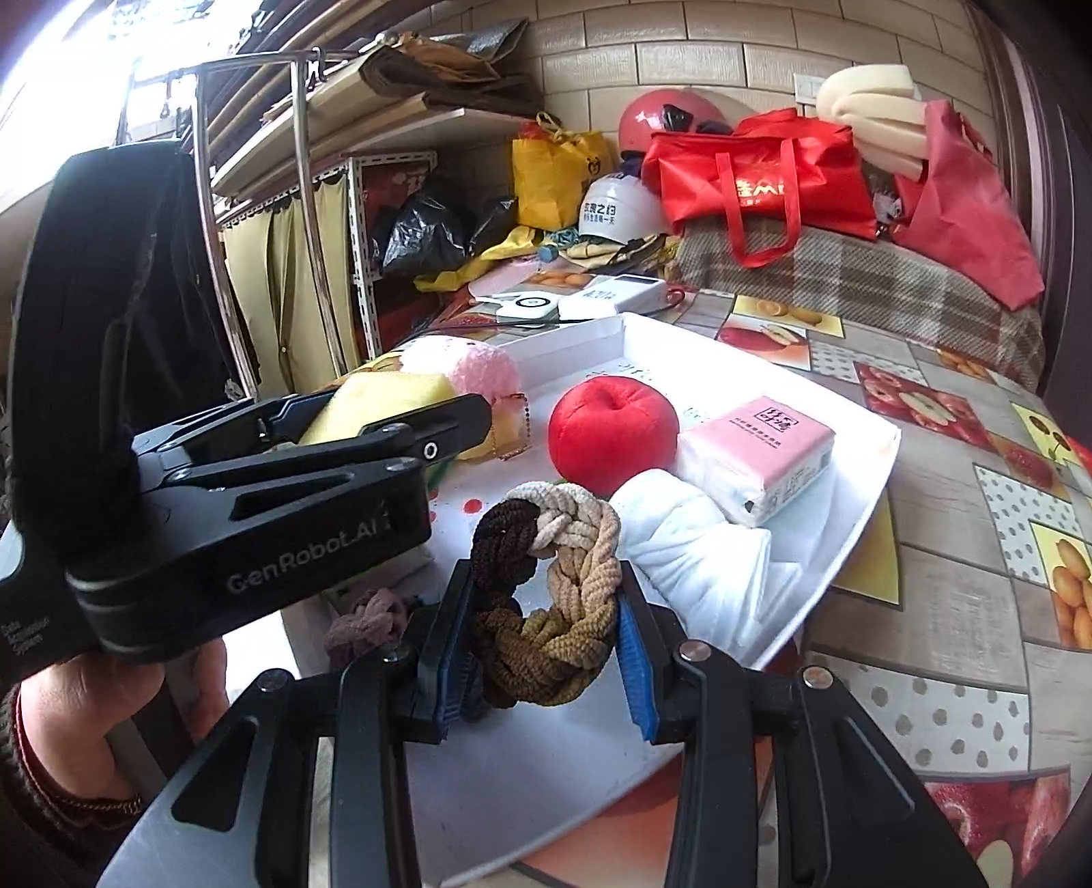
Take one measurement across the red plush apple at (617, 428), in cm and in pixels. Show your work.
Actual span ~ 6.6 cm
Endpoints: (551, 460), (670, 403)
Span in pixels = sqrt((670 - 551)**2 + (460 - 403)**2) = 132 px
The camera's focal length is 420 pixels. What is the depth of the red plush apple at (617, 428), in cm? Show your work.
Distance = focal length * actual span / span in pixels = 420 * 6.6 / 132 = 21.0 cm
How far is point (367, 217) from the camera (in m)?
0.87
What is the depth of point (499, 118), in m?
0.66
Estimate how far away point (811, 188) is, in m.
0.44
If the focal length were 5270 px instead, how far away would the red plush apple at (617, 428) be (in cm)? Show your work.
Distance = focal length * actual span / span in pixels = 5270 * 6.6 / 132 = 263.5 cm
